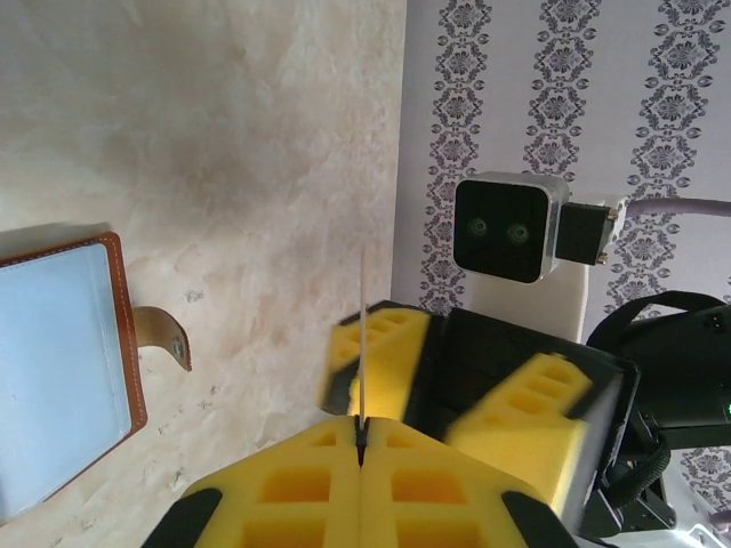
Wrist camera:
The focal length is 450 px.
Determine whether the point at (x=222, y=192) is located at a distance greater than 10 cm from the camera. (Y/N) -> Y
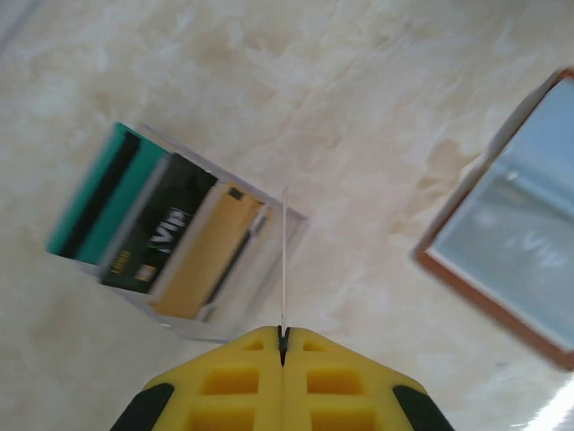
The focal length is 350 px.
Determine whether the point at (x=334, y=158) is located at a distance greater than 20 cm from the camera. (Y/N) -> Y
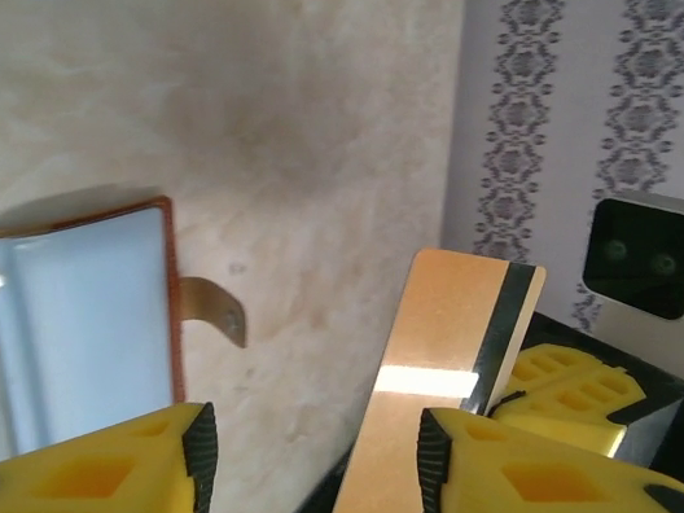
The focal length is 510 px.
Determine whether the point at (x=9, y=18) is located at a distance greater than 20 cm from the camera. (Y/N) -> N
